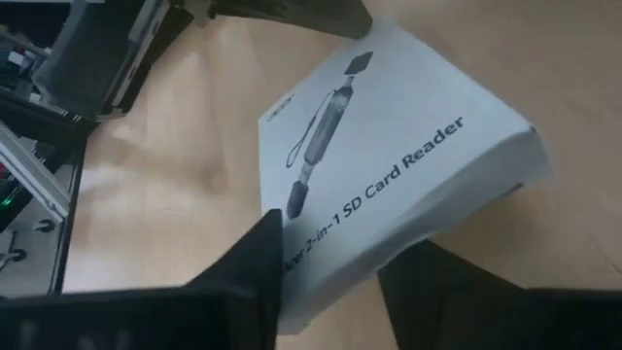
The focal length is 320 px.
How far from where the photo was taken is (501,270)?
0.10m

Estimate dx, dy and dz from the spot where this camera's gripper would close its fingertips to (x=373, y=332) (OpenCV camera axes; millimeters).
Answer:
(13, 39, 6)

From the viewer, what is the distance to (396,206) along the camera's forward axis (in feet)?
0.26

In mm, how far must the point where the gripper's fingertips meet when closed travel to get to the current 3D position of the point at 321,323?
46

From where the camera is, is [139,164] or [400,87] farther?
[139,164]

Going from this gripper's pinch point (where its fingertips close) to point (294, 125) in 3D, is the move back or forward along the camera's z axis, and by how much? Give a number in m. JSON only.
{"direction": "forward", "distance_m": 0.031}

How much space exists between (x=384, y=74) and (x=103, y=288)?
0.26 meters

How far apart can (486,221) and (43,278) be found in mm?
406

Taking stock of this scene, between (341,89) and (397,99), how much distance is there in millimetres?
33

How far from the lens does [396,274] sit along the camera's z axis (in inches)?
3.42

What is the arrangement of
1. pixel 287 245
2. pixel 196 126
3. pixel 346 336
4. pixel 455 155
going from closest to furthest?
pixel 455 155, pixel 287 245, pixel 346 336, pixel 196 126

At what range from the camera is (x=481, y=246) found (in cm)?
10.4

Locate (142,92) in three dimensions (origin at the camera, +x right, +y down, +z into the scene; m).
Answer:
(-0.181, -0.089, 0.340)

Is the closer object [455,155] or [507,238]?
[455,155]

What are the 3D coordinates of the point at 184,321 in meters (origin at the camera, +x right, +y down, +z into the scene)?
(-0.014, 0.016, 0.035)

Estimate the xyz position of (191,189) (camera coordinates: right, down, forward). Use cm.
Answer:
(-8.2, 1.0, 21.9)

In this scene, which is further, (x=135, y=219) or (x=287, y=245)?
(x=135, y=219)

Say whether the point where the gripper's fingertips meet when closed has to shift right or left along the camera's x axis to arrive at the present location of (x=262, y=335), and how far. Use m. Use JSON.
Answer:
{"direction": "left", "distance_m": 0.019}

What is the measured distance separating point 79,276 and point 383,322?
28.9 cm

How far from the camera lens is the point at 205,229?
194 millimetres

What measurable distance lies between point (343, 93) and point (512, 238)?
0.259 feet

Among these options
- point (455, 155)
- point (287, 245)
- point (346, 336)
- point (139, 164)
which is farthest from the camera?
point (139, 164)

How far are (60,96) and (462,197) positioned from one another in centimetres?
11.9

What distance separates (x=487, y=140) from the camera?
0.240 ft

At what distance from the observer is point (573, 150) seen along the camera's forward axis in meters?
0.10

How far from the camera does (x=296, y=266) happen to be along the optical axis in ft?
0.30

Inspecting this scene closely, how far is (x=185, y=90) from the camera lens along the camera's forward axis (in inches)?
10.98
